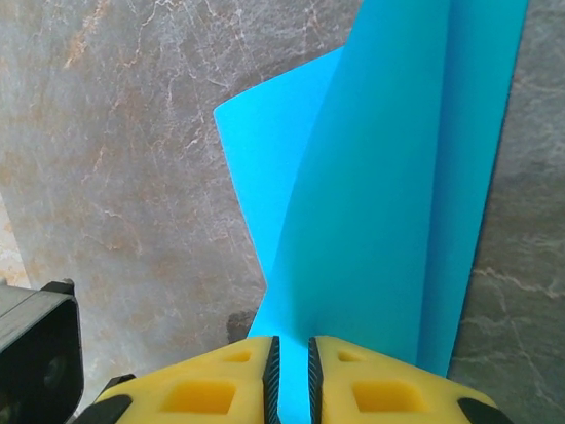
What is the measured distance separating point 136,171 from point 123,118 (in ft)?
0.077

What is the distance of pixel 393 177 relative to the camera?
73 millimetres

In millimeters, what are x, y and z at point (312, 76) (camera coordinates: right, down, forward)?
(7, -30, 89)

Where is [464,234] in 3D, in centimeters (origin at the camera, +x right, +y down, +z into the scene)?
(3.3, 0.4, 7.1)

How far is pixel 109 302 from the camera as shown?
0.272 metres

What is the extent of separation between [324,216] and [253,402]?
0.038m

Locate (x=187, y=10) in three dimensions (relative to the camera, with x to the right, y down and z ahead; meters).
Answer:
(-0.029, -0.061, 0.120)

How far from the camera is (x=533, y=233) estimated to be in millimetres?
67

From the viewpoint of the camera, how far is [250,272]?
0.443ft

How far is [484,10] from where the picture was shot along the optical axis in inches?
2.40

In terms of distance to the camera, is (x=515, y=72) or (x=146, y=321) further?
(x=146, y=321)

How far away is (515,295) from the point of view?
0.072 metres

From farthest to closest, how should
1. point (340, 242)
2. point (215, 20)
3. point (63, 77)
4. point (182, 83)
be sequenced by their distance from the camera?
point (63, 77), point (182, 83), point (215, 20), point (340, 242)

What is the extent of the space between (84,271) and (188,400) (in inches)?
10.23

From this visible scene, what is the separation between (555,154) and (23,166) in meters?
0.399

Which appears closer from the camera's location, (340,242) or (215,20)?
(340,242)

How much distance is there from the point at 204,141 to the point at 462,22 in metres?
0.089

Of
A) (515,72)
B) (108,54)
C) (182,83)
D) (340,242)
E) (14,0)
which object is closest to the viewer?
(515,72)

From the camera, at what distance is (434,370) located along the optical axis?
0.087 m

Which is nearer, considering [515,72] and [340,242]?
[515,72]

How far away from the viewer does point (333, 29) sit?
8.4 cm

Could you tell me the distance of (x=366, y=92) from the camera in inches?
2.85

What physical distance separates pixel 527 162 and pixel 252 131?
2.59 inches
